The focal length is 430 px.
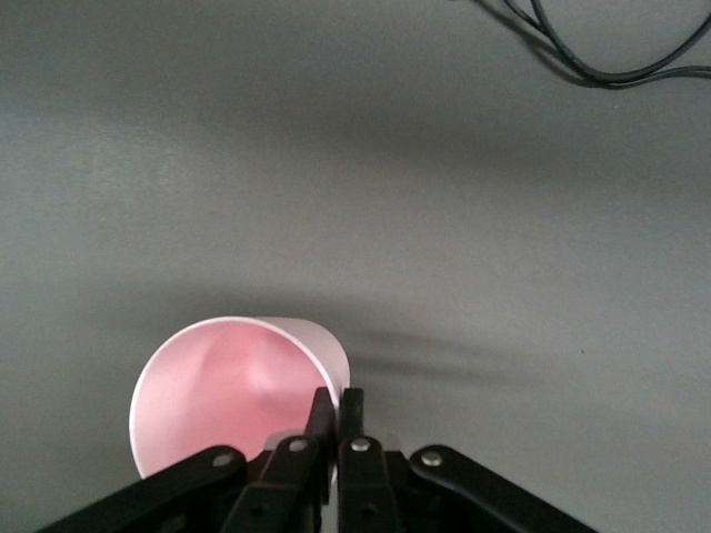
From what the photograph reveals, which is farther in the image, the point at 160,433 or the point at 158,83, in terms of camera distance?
the point at 158,83

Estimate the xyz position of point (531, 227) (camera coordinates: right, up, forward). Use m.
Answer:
(0.108, 0.026, 0.269)

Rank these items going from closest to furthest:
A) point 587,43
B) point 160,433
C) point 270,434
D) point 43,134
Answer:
point 160,433
point 270,434
point 587,43
point 43,134

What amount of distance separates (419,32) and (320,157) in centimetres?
9.9

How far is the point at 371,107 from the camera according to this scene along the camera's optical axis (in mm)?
270

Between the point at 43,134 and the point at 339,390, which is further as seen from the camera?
the point at 43,134

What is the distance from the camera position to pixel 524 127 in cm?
26.6

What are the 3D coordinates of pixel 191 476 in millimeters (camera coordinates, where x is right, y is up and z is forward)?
(-41, -51, 104)

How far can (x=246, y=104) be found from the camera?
27.5cm

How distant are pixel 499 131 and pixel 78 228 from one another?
281 mm

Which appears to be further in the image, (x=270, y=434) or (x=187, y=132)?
(x=187, y=132)

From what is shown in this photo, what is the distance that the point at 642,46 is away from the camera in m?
0.260

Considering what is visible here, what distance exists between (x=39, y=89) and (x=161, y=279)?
14.9cm

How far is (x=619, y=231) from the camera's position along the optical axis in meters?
0.266

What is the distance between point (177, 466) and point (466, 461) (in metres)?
0.073

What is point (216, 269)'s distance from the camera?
0.921ft

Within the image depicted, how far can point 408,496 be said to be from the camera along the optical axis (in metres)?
0.108

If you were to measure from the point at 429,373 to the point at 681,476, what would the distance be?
172 mm

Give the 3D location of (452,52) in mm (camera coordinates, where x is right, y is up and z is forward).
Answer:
(58, 134, 266)

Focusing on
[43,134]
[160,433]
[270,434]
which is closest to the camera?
[160,433]

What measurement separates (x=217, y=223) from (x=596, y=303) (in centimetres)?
24.7

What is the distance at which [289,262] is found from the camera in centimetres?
27.8

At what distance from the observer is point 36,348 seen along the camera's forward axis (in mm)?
290
